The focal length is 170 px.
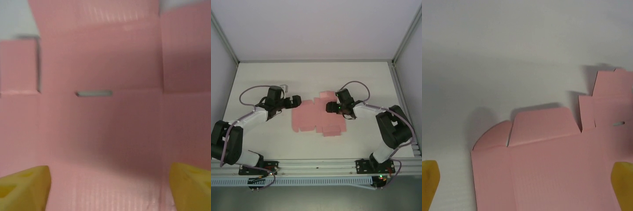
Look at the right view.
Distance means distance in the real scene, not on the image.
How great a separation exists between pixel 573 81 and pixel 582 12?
14.3 centimetres

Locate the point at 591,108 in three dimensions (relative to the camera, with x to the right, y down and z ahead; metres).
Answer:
(0.094, 0.005, 0.255)

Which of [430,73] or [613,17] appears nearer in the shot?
[430,73]

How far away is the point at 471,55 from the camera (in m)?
0.189

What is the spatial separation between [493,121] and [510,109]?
0.024 m

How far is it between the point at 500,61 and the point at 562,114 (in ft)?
0.342

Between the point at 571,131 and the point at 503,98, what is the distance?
10.0 cm

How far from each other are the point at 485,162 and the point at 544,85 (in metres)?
0.120

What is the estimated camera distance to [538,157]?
19.7cm

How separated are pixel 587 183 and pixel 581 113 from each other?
3.59 inches

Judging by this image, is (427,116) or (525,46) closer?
(427,116)

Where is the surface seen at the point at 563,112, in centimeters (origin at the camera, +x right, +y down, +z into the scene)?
(4.8, 1.0, 23.0)

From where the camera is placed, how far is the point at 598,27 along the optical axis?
1.036 feet

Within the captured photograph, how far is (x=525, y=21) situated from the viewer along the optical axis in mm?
239

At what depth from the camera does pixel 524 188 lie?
181mm

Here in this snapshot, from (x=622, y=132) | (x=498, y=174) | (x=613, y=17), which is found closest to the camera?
(x=498, y=174)

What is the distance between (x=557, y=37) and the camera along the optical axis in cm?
26.0

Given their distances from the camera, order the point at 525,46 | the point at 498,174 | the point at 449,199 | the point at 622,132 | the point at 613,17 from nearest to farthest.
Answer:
the point at 449,199 → the point at 498,174 → the point at 525,46 → the point at 622,132 → the point at 613,17

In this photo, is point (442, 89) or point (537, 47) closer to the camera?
point (442, 89)

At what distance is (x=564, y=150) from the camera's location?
216 mm

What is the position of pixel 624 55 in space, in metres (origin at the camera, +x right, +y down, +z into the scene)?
(0.185, -0.096, 0.333)

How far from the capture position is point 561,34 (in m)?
0.265

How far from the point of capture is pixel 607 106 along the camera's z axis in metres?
0.273
